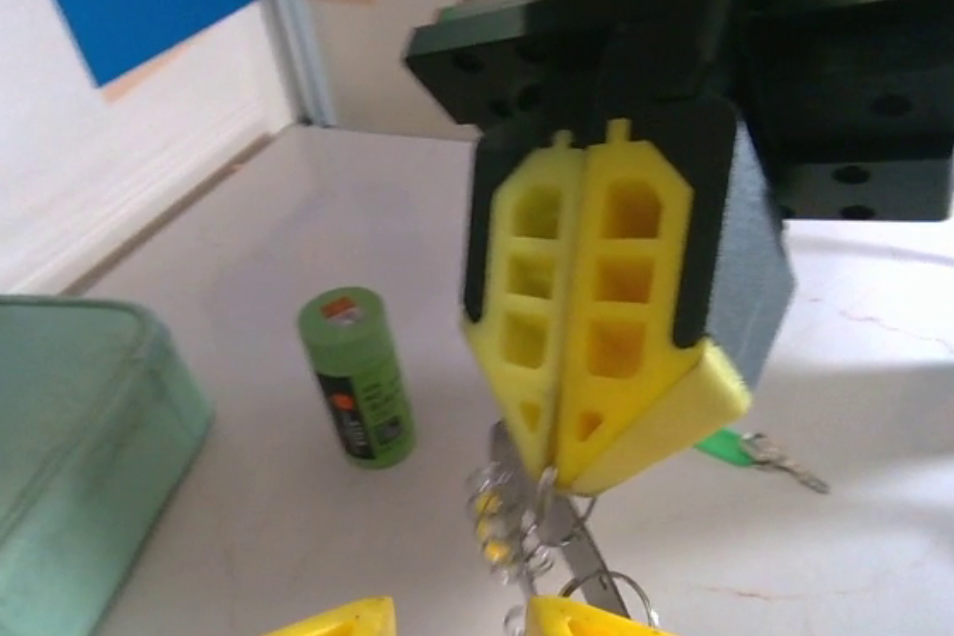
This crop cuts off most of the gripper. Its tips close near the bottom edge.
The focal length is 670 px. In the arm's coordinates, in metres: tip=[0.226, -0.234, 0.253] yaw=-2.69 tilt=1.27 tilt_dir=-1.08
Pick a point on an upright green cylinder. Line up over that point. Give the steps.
Upright green cylinder: at (356, 376)
Where the gripper would land: below the picture
Gap right in the picture ≈ -0.076 m
Gap up in the picture ≈ 0.227 m
Picture right, in the arm's axes = (cos(yaw), sin(yaw)) = (cos(-2.69), sin(-2.69)) = (-0.900, -0.436)
Picture up, in the arm's axes = (-sin(yaw), cos(yaw)) = (0.436, -0.900)
Move = gap right × picture right + gap up × picture up = -0.076 × (-0.900, -0.436) + 0.227 × (0.436, -0.900) = (0.167, -0.171) m
Goal = tip + move = (0.226, -0.234) + (0.167, -0.171) = (0.393, -0.405) m
Length of the move = √(0.167² + (-0.171)²) = 0.239 m
Lined up before moving (within 0.02 m)? 0.239 ≥ 0.02, so no
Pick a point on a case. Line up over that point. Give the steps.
Case: at (21, 467)
Where the gripper would land: below the picture
Gap right in the picture ≈ -0.243 m
Gap up in the picture ≈ 0.173 m
Picture right, in the arm's axes = (cos(yaw), sin(yaw)) = (cos(-2.69), sin(-2.69)) = (-0.900, -0.436)
Picture up, in the arm's axes = (-sin(yaw), cos(yaw)) = (0.436, -0.900)
Move = gap right × picture right + gap up × picture up = -0.243 × (-0.900, -0.436) + 0.173 × (0.436, -0.900) = (0.294, -0.050) m
Goal = tip + move = (0.226, -0.234) + (0.294, -0.050) = (0.520, -0.284) m
Length of the move = √(0.294² + (-0.050)²) = 0.298 m
Lined up before moving (within 0.02 m)? 0.298 ≥ 0.02, so no
